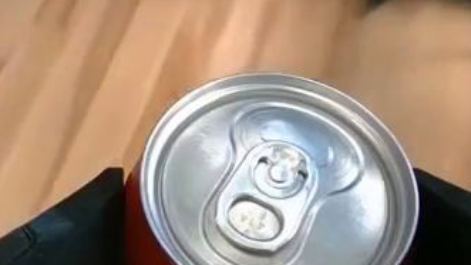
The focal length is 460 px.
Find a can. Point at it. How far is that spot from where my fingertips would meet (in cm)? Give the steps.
Where the fingertips would meet: pixel (278, 190), depth ≈ 10.9 cm
Can: pixel (272, 203), depth ≈ 8.5 cm
Forward = object depth - fingertip depth = 8.5 - 10.9 = -2.4 cm
Right of the fingertips ≈ -0.3 cm
Down from the fingertips ≈ -0.2 cm
Straight-line distance = √(forward² + right² + down²) = √((-2.4)² + (-0.3)² + (-0.2)²) = 2.4 cm
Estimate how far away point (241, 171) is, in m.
0.088
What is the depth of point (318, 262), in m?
0.080
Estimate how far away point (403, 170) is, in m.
0.092
